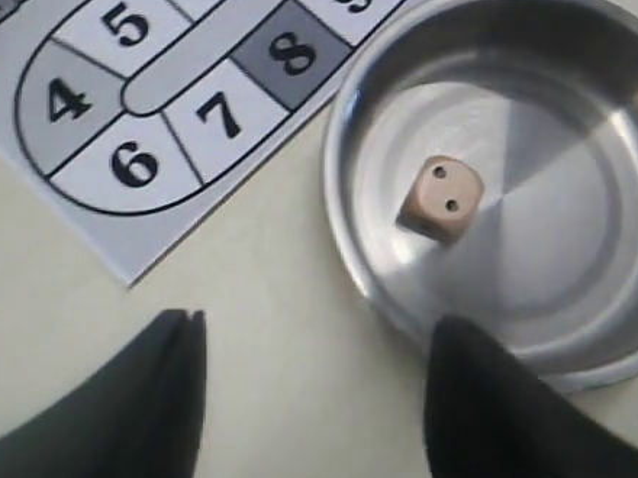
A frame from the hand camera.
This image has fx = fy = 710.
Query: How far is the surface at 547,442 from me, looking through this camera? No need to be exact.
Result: About 8 centimeters.
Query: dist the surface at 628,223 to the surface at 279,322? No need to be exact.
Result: About 17 centimeters.
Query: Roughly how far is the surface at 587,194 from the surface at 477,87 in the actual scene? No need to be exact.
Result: About 7 centimeters.
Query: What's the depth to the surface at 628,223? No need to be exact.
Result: About 34 centimeters.
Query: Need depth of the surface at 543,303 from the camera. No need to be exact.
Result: About 33 centimeters.
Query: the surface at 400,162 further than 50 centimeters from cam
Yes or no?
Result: No.
